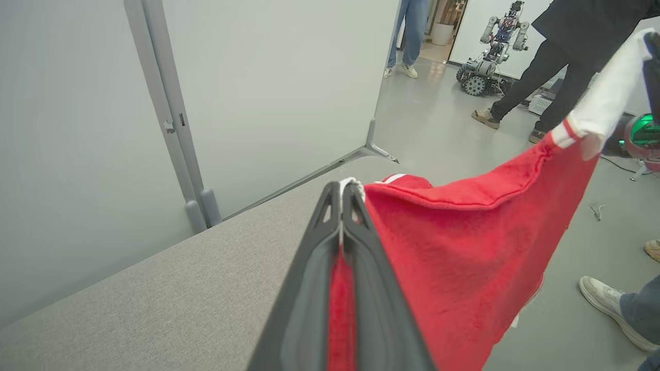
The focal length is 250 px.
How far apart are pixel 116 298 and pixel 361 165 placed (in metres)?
0.655

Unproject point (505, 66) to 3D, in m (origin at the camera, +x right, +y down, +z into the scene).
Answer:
(2.183, -1.378, 3.043)

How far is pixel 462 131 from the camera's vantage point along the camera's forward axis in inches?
77.96

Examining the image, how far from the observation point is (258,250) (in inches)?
18.67

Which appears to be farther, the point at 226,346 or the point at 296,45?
the point at 296,45

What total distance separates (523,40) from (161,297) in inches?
145.91

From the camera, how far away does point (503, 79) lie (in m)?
2.880

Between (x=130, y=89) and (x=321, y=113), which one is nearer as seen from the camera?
(x=130, y=89)

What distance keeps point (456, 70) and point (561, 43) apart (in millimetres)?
2257

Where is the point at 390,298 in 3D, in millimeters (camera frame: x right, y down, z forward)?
(15, 30, 61)

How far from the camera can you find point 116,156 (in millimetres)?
542

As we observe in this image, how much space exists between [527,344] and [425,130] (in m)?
1.473

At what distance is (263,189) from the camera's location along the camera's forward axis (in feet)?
3.184

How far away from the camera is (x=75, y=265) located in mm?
574

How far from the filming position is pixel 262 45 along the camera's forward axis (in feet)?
2.272

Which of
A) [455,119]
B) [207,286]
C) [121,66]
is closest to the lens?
[207,286]

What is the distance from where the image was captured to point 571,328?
756 mm

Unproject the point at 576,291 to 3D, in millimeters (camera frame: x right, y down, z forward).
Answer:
(903, 420, 866)

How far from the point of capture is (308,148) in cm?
105.5

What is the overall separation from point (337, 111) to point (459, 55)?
3.377 metres

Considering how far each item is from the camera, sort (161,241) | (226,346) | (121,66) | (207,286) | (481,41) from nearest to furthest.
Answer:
(226,346)
(207,286)
(121,66)
(161,241)
(481,41)

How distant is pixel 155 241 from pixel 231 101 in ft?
1.506

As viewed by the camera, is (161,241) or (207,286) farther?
(161,241)
